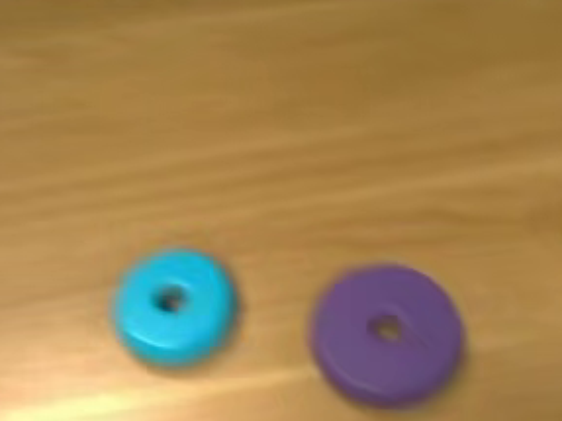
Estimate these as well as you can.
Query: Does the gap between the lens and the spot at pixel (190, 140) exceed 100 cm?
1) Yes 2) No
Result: 2) No
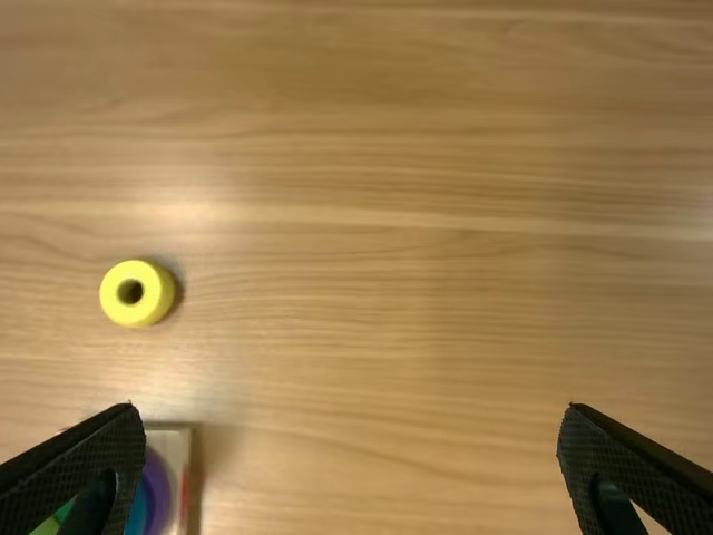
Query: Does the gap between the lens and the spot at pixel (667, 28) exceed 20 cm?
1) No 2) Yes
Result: 2) Yes
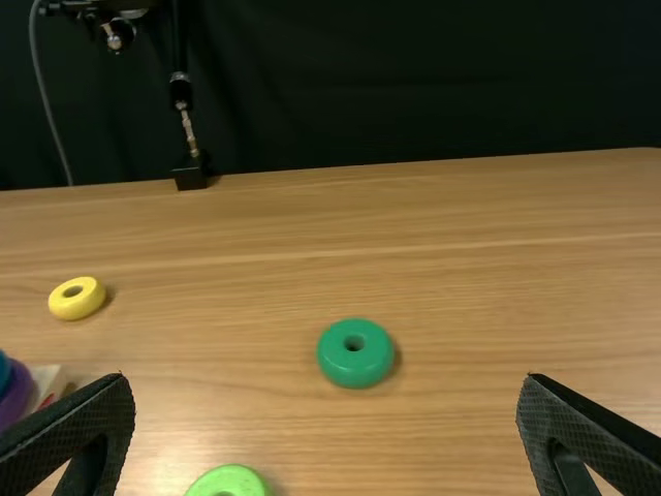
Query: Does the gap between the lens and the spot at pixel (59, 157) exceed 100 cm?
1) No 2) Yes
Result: 1) No
